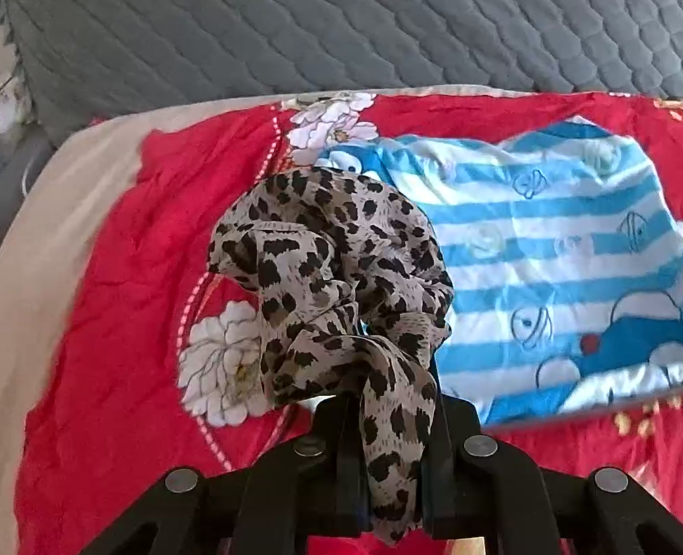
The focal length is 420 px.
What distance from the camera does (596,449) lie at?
238 mm

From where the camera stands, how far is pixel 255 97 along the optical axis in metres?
0.533

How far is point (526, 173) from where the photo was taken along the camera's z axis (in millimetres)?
346

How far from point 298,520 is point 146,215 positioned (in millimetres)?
379

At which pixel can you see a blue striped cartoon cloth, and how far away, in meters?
(562, 285), 0.303 meters

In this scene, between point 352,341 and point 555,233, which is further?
point 555,233

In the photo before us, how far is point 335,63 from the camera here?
530mm

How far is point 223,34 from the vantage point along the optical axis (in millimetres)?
456

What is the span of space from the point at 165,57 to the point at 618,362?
588mm

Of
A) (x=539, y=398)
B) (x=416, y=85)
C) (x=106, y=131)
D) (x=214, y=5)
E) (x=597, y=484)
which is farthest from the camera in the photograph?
(x=416, y=85)

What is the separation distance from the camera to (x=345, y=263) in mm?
115

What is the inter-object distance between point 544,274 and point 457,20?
431mm

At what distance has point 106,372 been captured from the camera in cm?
29.5

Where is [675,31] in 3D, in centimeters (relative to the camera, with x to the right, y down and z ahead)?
(57.0, -43.0, 45.7)

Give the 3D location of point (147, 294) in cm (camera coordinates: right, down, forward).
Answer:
(-16.9, 1.6, 33.5)

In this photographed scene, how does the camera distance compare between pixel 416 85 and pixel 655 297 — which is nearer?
pixel 655 297

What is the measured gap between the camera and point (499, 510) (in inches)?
2.36

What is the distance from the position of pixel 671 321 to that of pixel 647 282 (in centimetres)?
4.0

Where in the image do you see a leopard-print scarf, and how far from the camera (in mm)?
(332, 291), 106 mm

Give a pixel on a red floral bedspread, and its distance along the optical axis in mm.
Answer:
(122, 305), 329 mm
